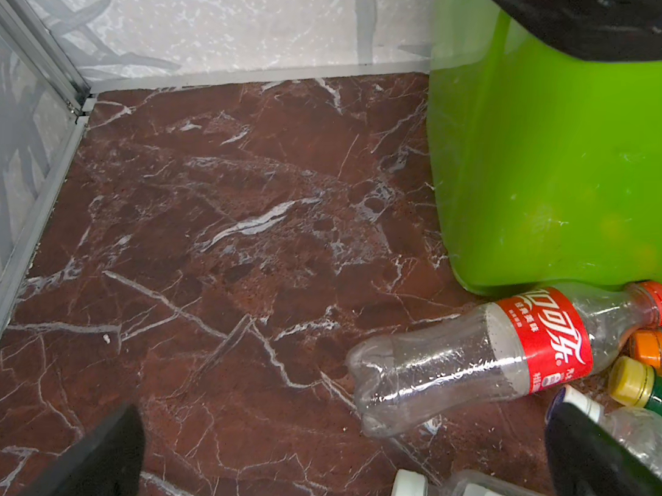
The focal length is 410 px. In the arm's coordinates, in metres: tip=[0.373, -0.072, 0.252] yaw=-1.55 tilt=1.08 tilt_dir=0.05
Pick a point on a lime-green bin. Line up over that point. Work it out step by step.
Lime-green bin: pixel (650, 162)
Where the gripper would land: (361, 480)
Error right in the picture ≈ 0.141 m
Error up in the picture ≈ 0.107 m
Picture right, in the arm's axes = (cos(yaw), sin(yaw)) = (cos(-1.55), sin(-1.55)) = (0.021, -1.000)
Picture up, in the arm's axes = (-sin(yaw), cos(yaw)) = (1.000, 0.021)
Move = error right × picture right + error up × picture up = 0.141 × (0.021, -1.000) + 0.107 × (1.000, 0.021) = (0.110, -0.139) m
Target = tip + move = (0.373, -0.072) + (0.110, -0.139) = (0.483, -0.211) m
Distance to move = √(0.110² + (-0.139)²) = 0.177 m
Lined up to begin with (within 0.02 m)? 0.177 ≥ 0.02, so no
